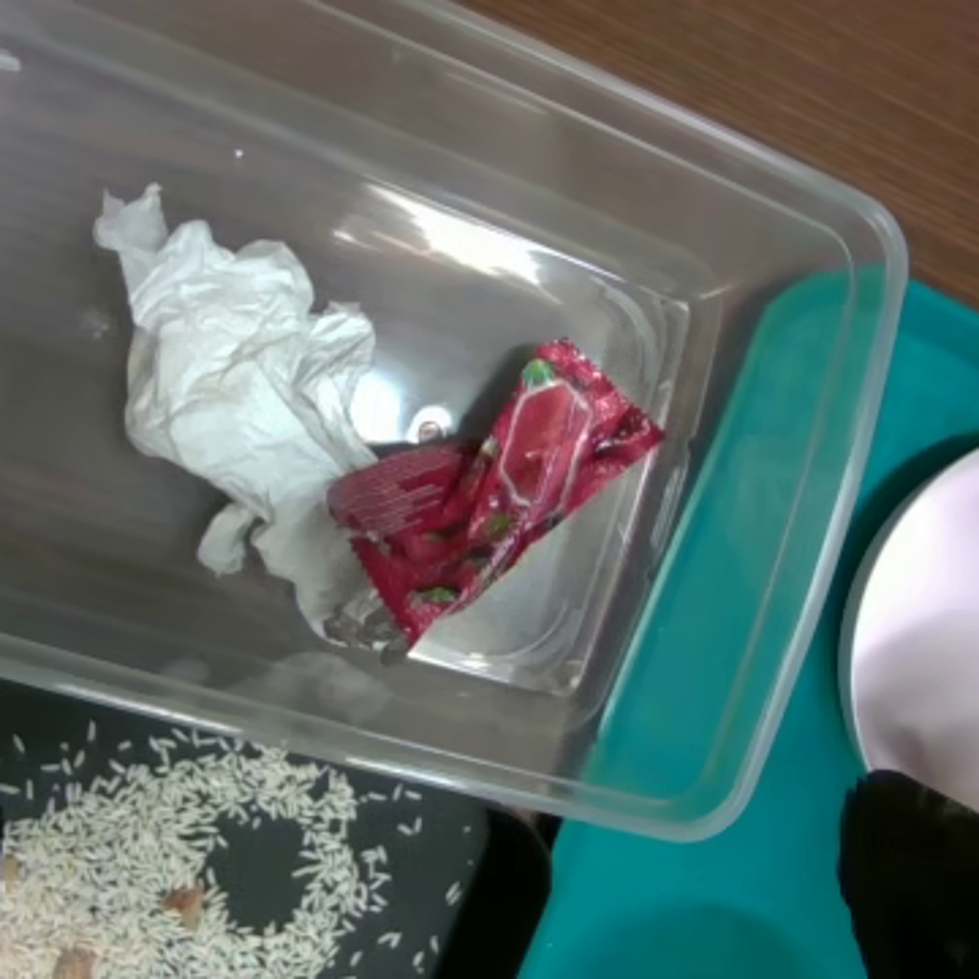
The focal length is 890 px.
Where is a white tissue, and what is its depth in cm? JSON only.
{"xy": [243, 368], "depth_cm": 26.2}
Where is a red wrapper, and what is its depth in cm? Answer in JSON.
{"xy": [450, 507], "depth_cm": 29.2}
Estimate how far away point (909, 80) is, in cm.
36.5
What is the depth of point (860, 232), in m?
0.242
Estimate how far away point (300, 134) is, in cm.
31.3
